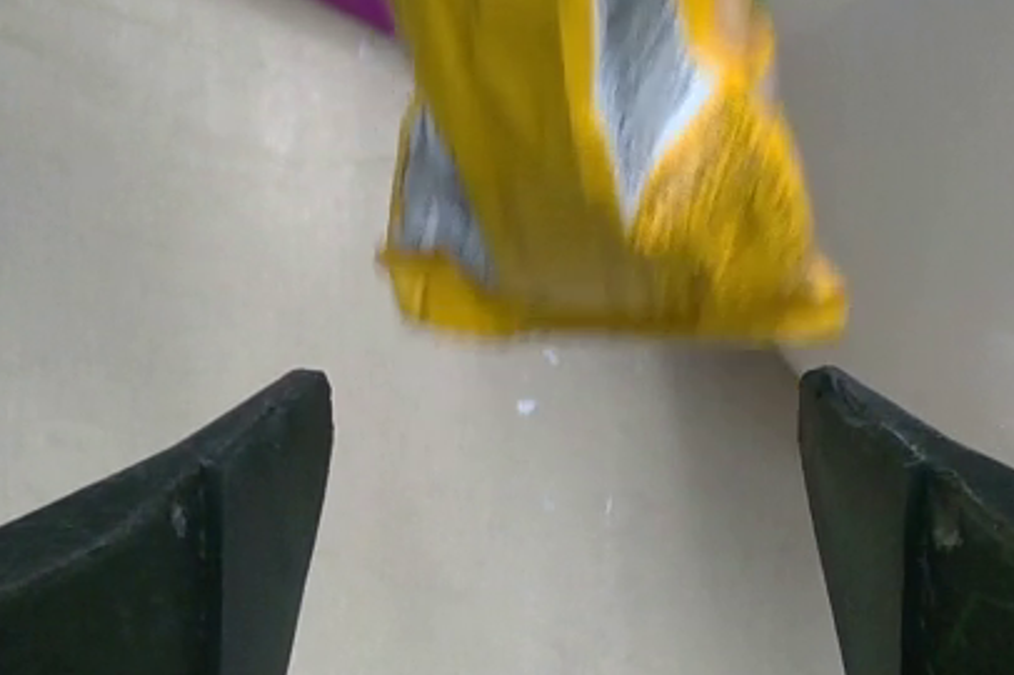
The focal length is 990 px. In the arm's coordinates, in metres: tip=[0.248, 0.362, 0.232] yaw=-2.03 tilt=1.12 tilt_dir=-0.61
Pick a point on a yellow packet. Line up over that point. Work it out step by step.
Yellow packet: at (578, 46)
Going straight down, the gripper lands at: (563, 387)
Error right in the picture ≈ -0.019 m
Error up in the picture ≈ 0.022 m
Picture right, in the arm's axes = (cos(yaw), sin(yaw)) = (cos(-2.03), sin(-2.03)) = (-0.443, -0.896)
Picture up, in the arm's axes = (-sin(yaw), cos(yaw)) = (0.896, -0.443)
Move = error right × picture right + error up × picture up = -0.019 × (-0.443, -0.896) + 0.022 × (0.896, -0.443) = (0.028, 0.007) m
Target = tip + move = (0.248, 0.362) + (0.028, 0.007) = (0.276, 0.369) m
Distance to move = √(0.028² + 0.007²) = 0.029 m
Lined up already (within 0.02 m)? 0.029 ≥ 0.02, so no
